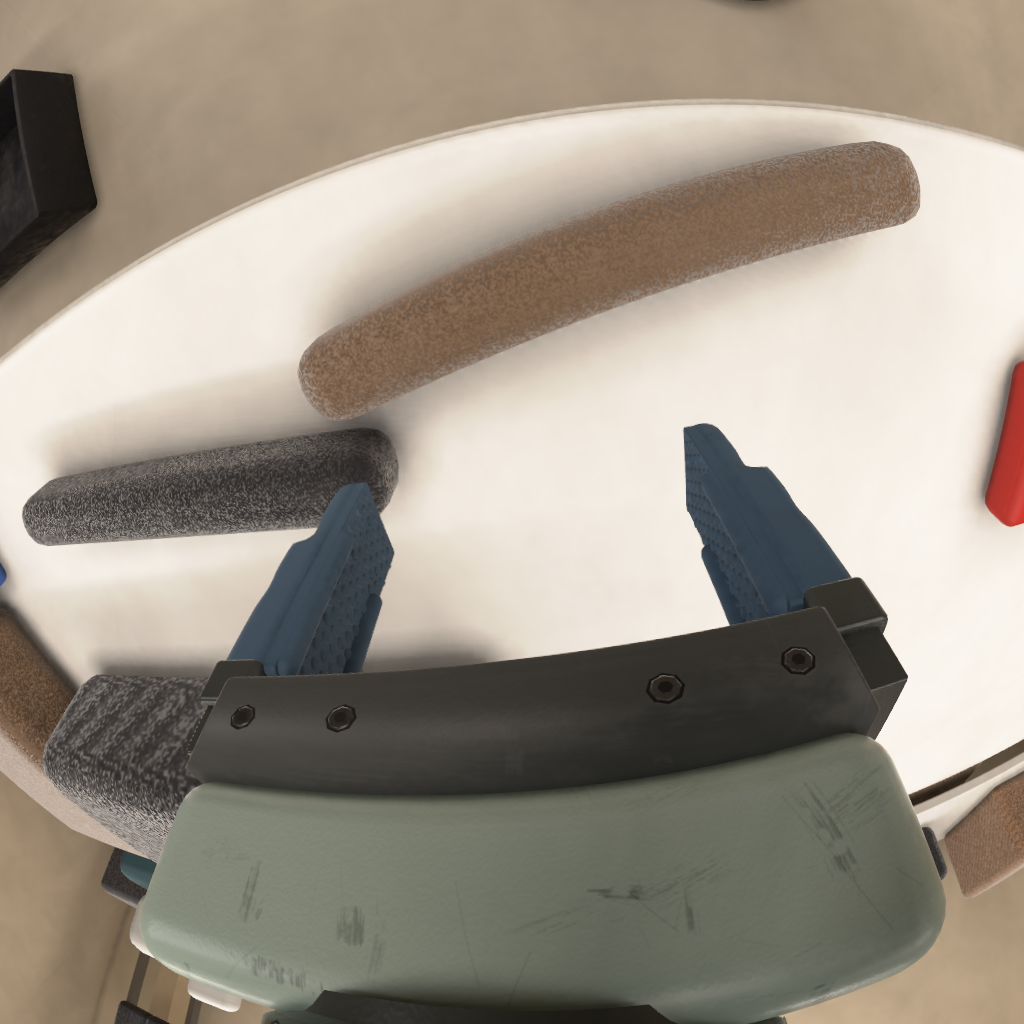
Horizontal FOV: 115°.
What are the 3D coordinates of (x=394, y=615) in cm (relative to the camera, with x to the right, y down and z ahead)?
(-11.9, 10.5, 50.3)

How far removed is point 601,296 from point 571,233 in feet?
0.128

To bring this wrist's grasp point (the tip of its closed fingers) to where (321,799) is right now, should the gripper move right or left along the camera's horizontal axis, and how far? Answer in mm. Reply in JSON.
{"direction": "left", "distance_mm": 29}

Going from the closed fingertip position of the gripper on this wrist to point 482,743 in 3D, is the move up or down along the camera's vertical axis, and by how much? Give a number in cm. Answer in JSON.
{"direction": "down", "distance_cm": 3.3}

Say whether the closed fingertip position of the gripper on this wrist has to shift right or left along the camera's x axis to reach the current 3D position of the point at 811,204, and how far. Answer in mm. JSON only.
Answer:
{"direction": "right", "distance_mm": 165}

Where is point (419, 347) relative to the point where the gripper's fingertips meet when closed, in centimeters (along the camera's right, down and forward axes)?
(-5.8, -8.8, 12.5)

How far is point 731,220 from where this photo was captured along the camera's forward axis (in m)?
0.231

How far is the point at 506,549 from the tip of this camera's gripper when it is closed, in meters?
0.303

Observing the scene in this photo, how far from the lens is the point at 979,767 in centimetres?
217.9

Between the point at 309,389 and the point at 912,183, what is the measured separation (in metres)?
0.406

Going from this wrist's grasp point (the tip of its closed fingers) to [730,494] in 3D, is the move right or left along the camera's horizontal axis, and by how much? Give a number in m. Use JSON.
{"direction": "right", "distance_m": 0.044}

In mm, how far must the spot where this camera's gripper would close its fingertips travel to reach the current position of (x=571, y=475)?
263

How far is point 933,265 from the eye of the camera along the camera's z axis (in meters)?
0.290

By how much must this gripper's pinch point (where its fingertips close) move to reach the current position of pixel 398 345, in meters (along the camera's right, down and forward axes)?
(-0.070, -0.090, 0.124)

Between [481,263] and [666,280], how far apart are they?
0.342ft

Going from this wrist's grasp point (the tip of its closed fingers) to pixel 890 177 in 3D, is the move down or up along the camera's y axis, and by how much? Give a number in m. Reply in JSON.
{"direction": "up", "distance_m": 0.196}

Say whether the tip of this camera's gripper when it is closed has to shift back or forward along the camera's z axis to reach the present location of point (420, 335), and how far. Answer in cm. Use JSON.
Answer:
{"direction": "forward", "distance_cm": 12.1}

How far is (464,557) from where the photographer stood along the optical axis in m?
0.460

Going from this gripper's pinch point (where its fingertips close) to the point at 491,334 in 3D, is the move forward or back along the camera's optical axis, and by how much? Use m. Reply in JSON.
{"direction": "forward", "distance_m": 0.123}

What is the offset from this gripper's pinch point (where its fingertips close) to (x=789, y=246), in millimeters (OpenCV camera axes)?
(158, -151, 89)
